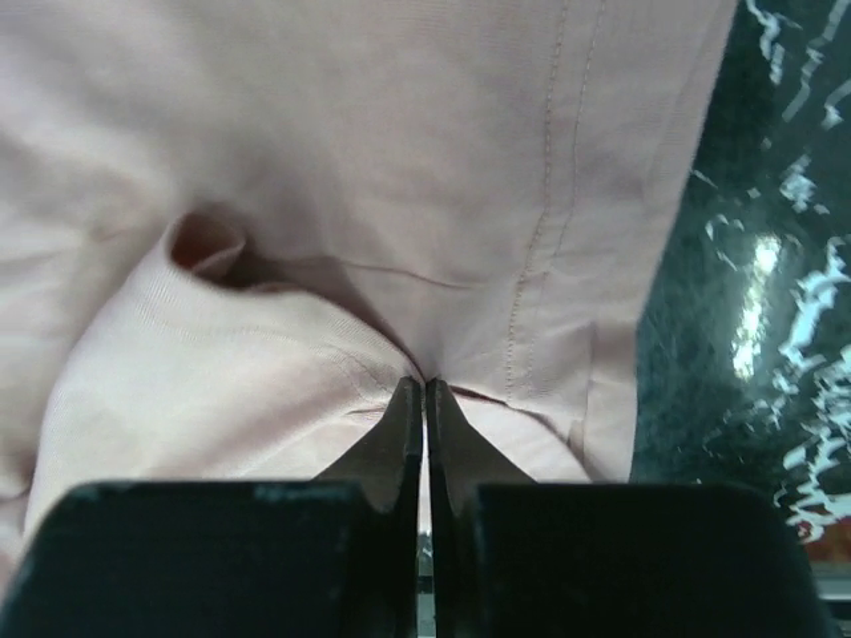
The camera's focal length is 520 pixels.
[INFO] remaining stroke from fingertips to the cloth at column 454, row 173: 2 centimetres
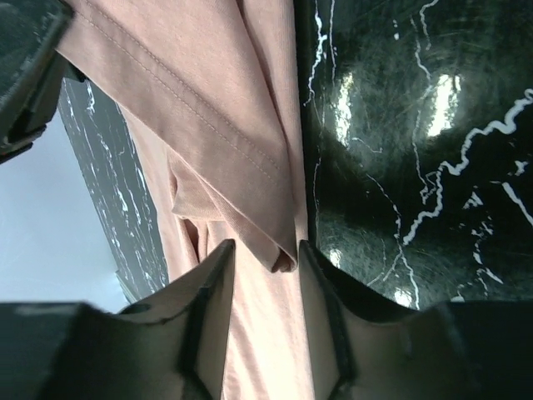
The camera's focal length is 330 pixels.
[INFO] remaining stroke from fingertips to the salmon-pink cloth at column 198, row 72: 5 centimetres
